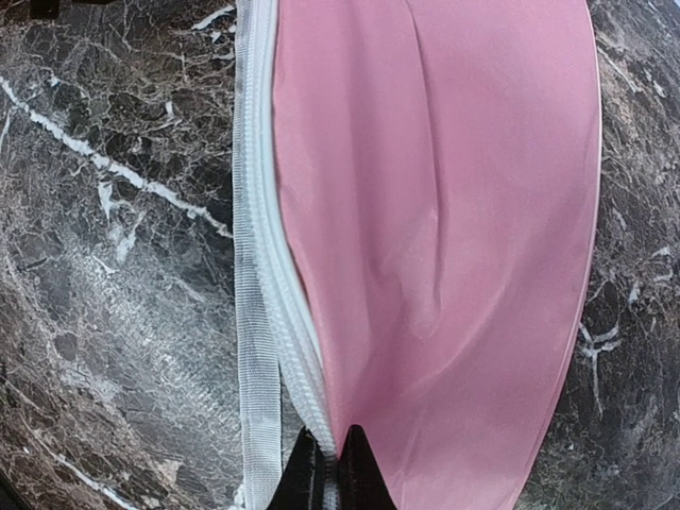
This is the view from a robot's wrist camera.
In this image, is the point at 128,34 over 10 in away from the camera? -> no
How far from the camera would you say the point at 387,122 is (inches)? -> 6 in
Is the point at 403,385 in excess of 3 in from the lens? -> yes
